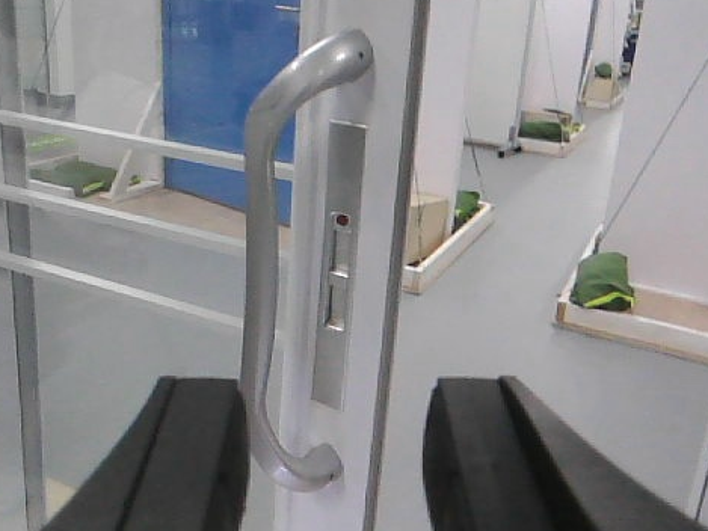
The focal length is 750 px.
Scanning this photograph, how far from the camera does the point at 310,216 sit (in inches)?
20.08

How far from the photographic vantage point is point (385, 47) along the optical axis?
43.9cm

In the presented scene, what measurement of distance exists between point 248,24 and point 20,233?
1.022 ft

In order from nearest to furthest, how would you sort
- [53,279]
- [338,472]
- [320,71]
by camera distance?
[320,71]
[338,472]
[53,279]

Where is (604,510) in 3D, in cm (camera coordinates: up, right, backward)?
(-2.7, 2.7, -8.3)

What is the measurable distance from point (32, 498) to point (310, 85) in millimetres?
602

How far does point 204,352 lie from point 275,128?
252mm

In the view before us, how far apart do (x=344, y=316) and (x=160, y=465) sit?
445mm

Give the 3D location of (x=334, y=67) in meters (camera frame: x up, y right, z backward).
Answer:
(0.114, -0.011, -0.421)

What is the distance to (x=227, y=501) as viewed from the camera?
9.6 centimetres

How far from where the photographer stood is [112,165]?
23.85 inches

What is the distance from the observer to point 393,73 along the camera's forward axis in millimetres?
443

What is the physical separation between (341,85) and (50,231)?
0.34 meters

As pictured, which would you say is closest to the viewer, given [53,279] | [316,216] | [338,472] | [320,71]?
[320,71]

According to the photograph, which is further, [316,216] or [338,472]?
[338,472]

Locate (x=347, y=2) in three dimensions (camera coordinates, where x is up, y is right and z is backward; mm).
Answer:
(159, -4, -442)

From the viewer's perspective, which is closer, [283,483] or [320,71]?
[320,71]

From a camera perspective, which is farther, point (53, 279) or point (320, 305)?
point (53, 279)

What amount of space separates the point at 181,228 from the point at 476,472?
1.702 feet

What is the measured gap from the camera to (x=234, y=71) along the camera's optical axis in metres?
0.53

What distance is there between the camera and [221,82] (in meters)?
0.54

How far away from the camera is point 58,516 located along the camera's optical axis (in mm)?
92

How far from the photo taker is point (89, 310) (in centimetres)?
67.4
